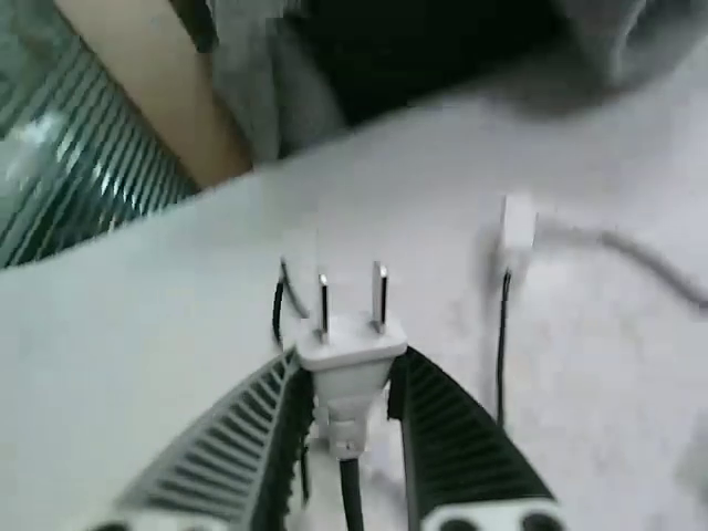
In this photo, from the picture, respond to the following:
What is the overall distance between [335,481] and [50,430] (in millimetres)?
224

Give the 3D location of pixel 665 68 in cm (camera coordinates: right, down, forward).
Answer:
(21.3, -12.8, 33.3)

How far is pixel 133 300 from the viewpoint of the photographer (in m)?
0.415

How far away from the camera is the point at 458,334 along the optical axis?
294 millimetres

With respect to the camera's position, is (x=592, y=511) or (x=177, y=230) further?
(x=177, y=230)

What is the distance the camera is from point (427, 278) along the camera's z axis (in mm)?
329

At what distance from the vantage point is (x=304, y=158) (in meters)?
0.447

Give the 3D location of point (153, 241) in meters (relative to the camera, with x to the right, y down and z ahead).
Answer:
(-0.169, -0.017, 0.447)

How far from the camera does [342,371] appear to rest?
0.119 meters

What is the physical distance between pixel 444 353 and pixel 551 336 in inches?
2.29

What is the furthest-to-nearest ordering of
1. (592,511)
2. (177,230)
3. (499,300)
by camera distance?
(177,230) → (499,300) → (592,511)

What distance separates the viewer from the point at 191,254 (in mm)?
425

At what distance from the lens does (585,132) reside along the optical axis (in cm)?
34.1

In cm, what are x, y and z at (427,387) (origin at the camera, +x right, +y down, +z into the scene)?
(1.9, 2.9, 11.3)

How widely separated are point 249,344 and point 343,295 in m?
0.075

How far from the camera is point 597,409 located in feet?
0.792

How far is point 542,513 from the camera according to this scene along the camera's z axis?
0.255ft

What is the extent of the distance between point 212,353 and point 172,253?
116 mm

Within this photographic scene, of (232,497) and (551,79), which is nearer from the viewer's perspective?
(232,497)

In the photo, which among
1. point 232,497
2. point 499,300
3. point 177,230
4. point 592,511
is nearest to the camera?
point 232,497

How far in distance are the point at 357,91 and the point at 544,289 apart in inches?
11.43

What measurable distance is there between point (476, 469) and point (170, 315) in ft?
1.132

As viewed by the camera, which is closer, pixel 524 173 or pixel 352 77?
pixel 524 173
